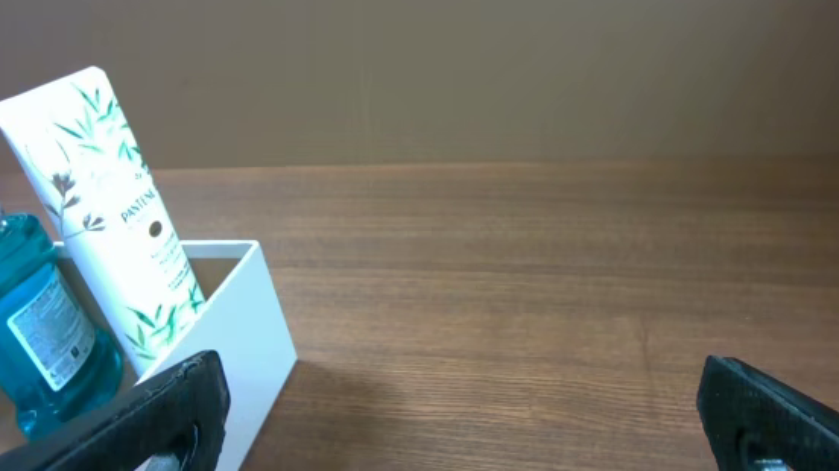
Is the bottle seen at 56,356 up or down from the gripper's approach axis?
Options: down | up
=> down
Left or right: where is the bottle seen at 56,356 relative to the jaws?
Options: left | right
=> left
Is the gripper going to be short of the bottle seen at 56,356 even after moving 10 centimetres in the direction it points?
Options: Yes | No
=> Yes
